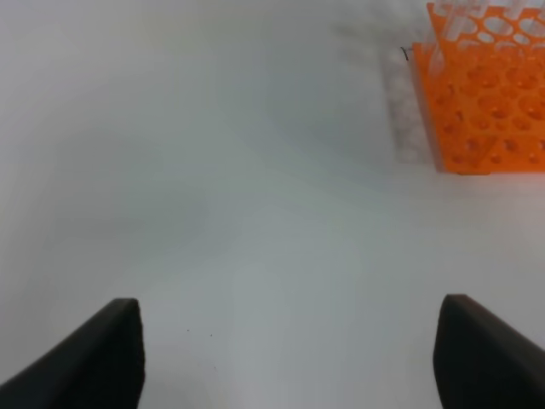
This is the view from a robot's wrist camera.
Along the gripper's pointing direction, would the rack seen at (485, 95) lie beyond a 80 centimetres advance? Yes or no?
No
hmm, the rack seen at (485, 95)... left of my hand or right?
right
